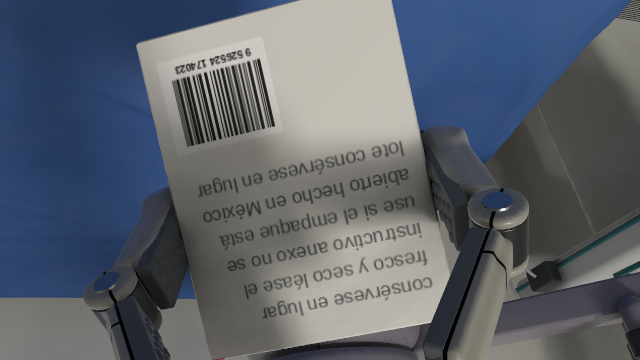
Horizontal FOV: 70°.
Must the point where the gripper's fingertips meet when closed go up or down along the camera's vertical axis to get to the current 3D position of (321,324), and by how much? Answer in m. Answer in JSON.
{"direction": "down", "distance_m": 0.034}

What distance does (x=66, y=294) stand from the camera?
0.744 metres

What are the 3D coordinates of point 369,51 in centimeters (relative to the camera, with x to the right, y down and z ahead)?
(1.3, -3.3, 11.6)

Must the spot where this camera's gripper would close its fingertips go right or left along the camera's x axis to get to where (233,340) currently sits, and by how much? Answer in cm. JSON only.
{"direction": "left", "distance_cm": 1.9}

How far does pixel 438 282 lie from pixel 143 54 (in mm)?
99

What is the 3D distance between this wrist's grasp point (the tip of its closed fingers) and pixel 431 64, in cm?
28.2

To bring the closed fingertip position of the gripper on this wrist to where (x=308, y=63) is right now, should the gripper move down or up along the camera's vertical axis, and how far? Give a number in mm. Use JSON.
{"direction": "up", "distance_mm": 35}

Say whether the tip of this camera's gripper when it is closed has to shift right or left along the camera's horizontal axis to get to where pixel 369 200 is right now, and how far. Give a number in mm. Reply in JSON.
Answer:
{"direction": "right", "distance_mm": 18}

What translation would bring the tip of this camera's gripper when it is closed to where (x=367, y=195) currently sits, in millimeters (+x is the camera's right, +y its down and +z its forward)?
(17, 0, -11)

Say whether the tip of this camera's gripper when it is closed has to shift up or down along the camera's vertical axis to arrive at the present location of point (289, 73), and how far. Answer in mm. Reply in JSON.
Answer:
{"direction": "up", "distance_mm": 32}

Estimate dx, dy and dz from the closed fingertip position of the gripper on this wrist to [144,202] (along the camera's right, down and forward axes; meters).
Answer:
(-0.046, 0.002, 0.002)

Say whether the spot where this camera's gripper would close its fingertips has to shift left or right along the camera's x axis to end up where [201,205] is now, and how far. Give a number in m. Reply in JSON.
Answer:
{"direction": "left", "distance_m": 0.028}

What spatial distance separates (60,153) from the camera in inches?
17.06

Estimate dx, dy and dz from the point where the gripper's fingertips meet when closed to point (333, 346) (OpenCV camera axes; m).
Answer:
(0.015, 0.121, 0.213)

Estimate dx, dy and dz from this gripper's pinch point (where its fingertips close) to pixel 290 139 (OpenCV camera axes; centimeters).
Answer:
(-0.3, -1.5, -1.0)

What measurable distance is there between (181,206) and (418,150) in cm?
6.5

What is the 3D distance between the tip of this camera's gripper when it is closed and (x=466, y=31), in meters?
0.275

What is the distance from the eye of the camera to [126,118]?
0.401 metres

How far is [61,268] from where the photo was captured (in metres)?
0.656

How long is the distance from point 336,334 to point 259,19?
0.086 meters
